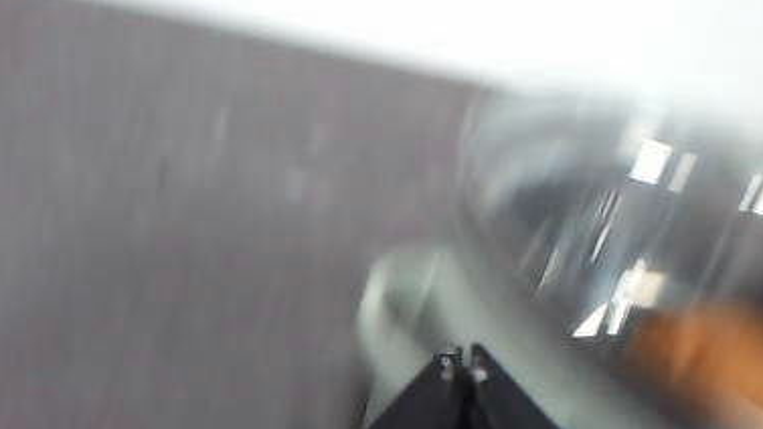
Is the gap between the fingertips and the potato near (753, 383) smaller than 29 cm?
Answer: yes
